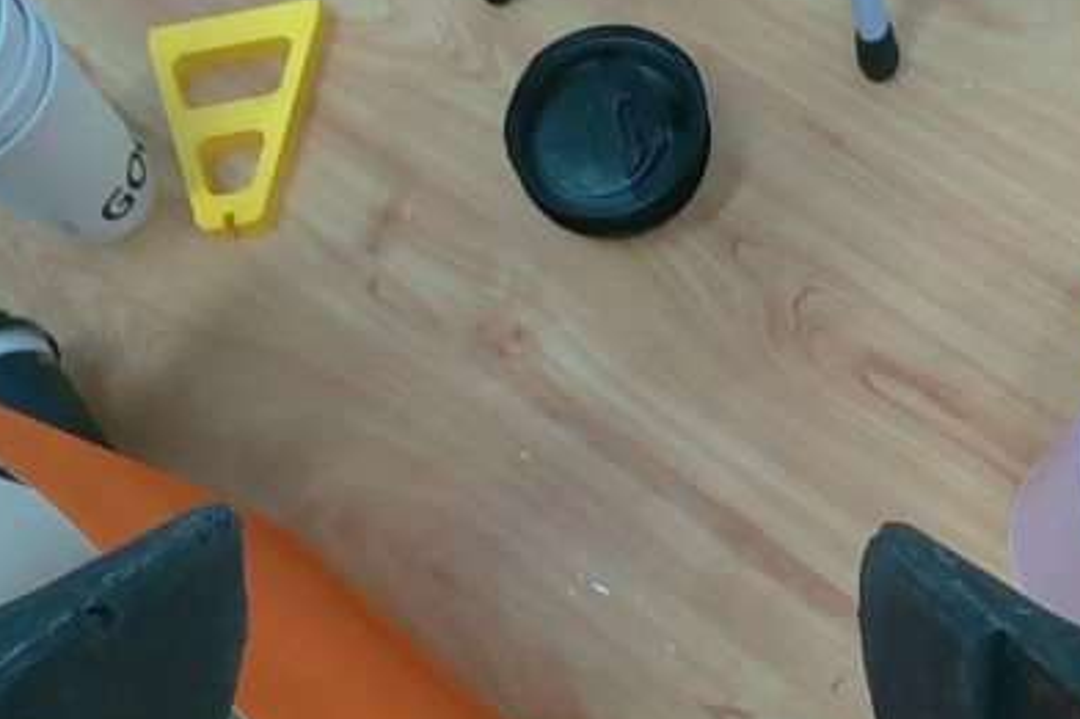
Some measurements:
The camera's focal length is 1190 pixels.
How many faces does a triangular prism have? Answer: Five faces
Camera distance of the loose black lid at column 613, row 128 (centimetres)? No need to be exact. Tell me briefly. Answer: I'd say 54 cm.
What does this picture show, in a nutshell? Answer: It shows a gripper's view of a wooden-looking surface with a few scattered objects on it.
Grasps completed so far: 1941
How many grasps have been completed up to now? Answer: 1941 grasps have been completed so far.
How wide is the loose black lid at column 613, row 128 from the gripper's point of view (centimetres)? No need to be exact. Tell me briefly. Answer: Roughly 9 cm.
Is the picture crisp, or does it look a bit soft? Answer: It looks a bit soft, with fine details slightly blurred.
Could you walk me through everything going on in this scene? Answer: A wood-grain surface holds a round black lid, a yellow piece with two cut-out openings, and a pale cup with dark lettering at the left edge. Something flat and orange covers part of the lower left, and a pinkish object peeks in from the right. Two dark gripper fingers reach in from the bottom corners.
